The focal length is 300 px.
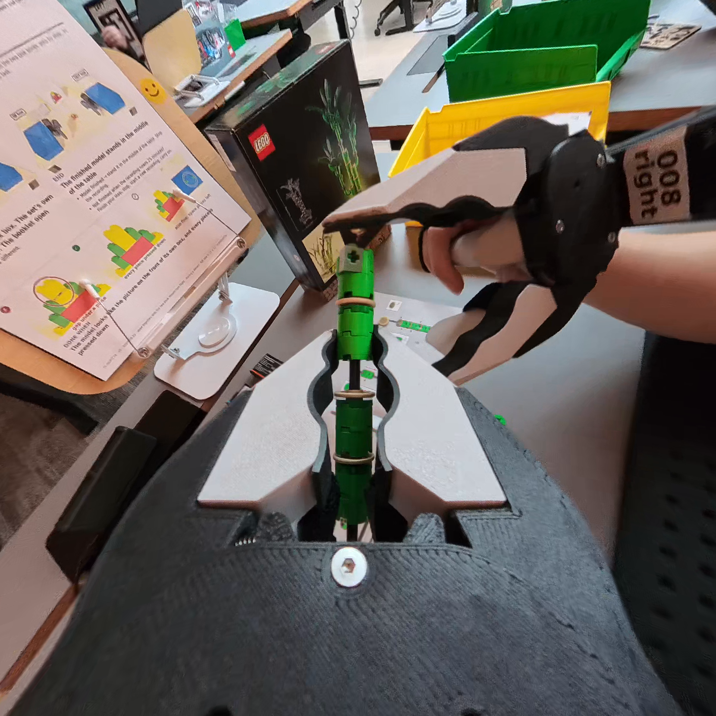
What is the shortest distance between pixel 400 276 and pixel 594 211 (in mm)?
350

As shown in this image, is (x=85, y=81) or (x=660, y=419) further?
(x=85, y=81)

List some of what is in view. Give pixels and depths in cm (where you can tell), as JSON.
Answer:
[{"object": "black set box", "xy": [302, 155], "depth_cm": 36.6}, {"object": "stand", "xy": [97, 174], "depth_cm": 32.3}, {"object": "green bin", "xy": [542, 58], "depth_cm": 51.5}, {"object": "yellow bin", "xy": [503, 112]}, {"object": "green bamboo stalk", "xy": [354, 286], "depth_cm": 12.7}]

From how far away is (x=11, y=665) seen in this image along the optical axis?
352 millimetres

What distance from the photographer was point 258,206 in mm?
394

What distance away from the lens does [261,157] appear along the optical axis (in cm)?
33.3

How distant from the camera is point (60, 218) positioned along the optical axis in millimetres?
308

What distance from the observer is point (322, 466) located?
0.072 meters

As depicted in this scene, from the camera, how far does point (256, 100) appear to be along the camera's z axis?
1.074ft

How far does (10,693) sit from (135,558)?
22.10 inches

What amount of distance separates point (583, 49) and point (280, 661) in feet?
2.547

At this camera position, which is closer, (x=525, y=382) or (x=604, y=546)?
(x=604, y=546)

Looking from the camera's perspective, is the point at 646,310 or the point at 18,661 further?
the point at 18,661

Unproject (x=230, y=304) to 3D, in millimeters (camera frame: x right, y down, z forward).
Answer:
(-243, -102, 571)

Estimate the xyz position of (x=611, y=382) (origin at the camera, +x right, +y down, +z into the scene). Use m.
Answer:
(0.279, 0.027, 0.332)

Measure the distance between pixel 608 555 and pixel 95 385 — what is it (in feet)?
1.780

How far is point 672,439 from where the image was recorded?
27.5cm

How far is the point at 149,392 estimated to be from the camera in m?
0.521
